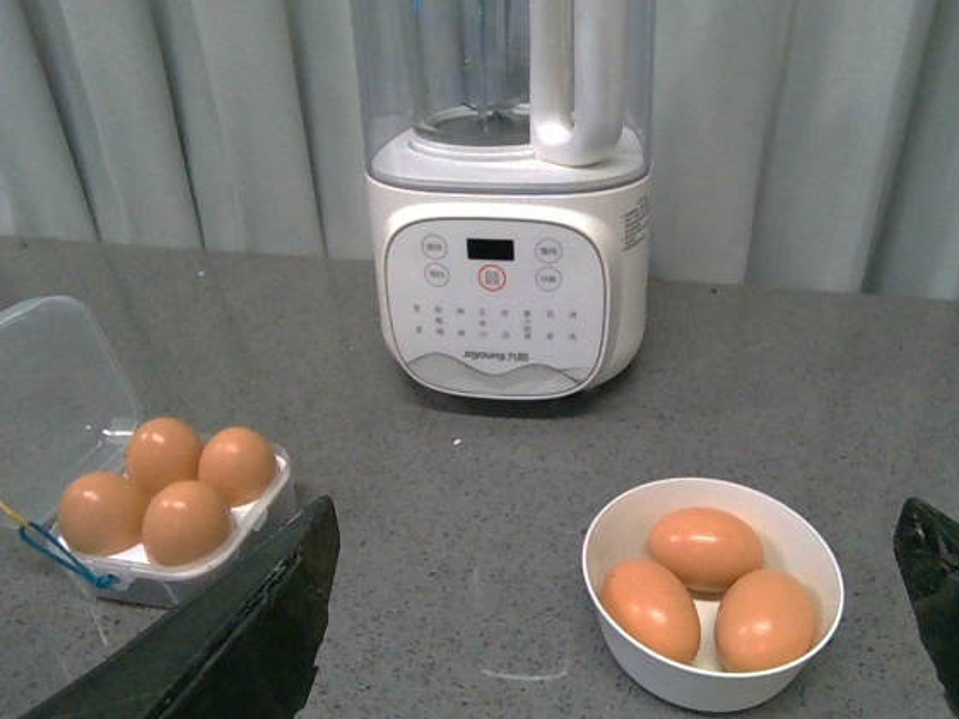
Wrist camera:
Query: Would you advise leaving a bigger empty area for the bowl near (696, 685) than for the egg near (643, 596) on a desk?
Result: yes
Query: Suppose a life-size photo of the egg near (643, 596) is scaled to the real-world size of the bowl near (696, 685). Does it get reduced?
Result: no
